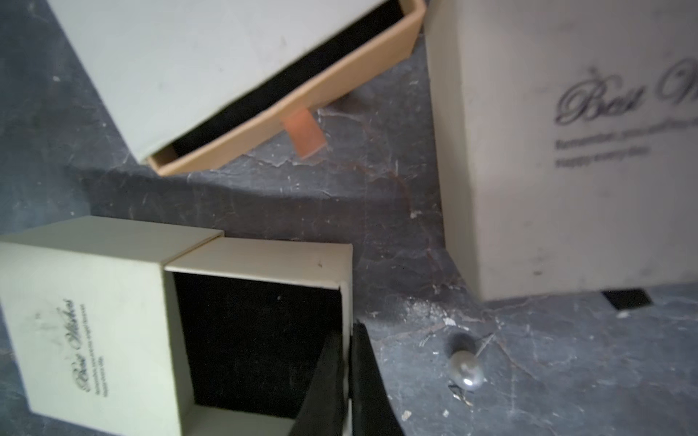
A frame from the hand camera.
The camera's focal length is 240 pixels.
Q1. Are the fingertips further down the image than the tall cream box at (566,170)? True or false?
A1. true

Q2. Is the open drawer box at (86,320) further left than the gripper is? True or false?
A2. true

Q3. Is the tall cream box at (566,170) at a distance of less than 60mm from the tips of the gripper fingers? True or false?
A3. false

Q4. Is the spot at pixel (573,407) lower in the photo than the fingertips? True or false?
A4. true

